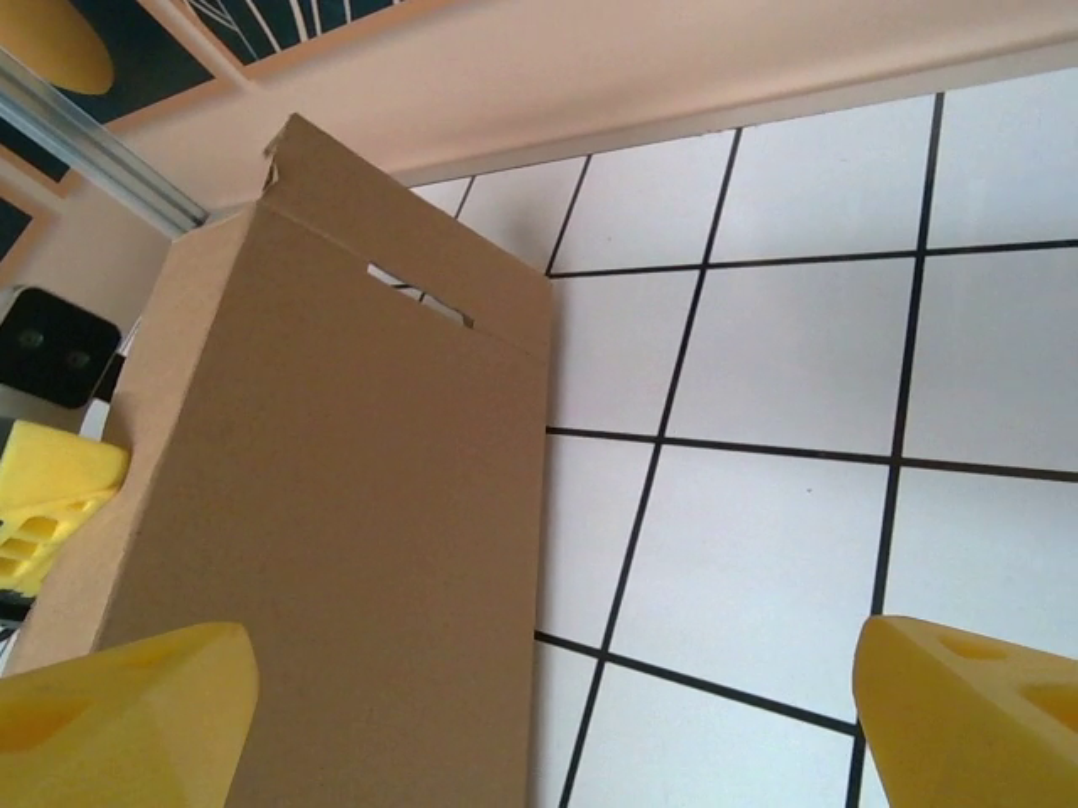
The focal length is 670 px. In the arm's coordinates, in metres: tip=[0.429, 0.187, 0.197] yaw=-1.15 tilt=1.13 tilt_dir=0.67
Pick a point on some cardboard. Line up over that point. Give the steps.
Cardboard: pixel (330, 492)
Where the gripper would land: (806, 777)
Offset right in the image ≈ -0.122 m
Offset up in the image ≈ 0.087 m
Image right, in the arm's axes = (cos(yaw), sin(yaw)) = (cos(-1.15), sin(-1.15)) = (0.408, -0.913)
Image up, in the arm's axes = (-sin(yaw), cos(yaw)) = (0.913, 0.408)
Move = offset right × image right + offset up × image up = -0.122 × (0.408, -0.913) + 0.087 × (0.913, 0.408) = (0.030, 0.147) m
Target = tip + move = (0.429, 0.187) + (0.030, 0.147) = (0.459, 0.334) m
Length of the move = √(0.030² + 0.147²) = 0.150 m
Already lined up (within 0.02 m)? 0.150 ≥ 0.02, so no
